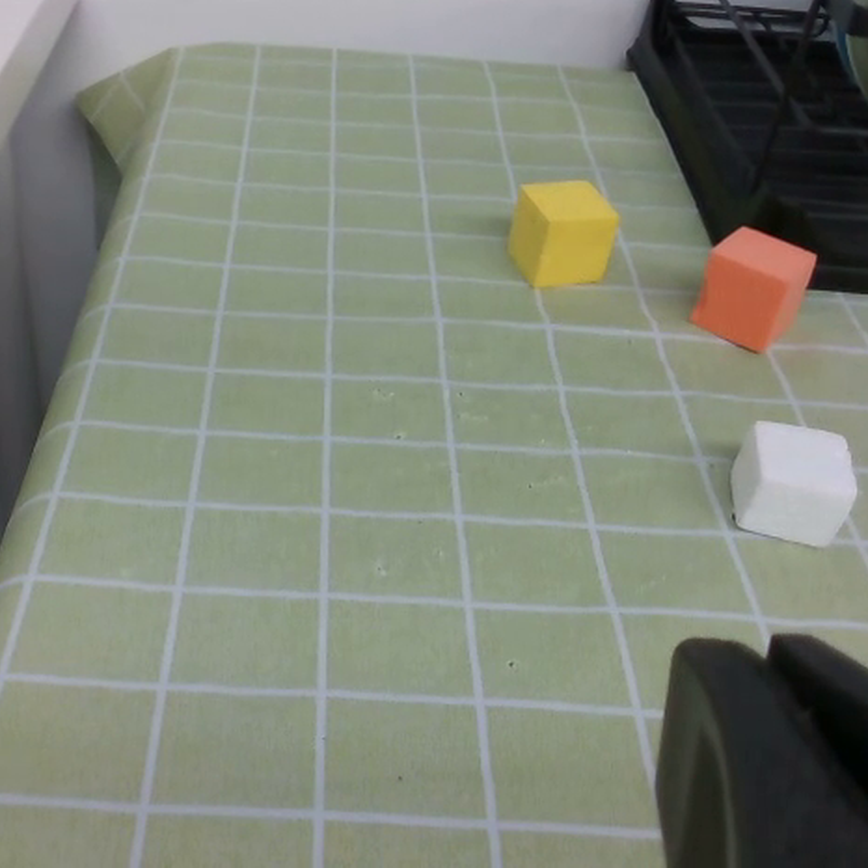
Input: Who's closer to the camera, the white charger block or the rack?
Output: The white charger block.
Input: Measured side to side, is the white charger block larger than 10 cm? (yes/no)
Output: No.
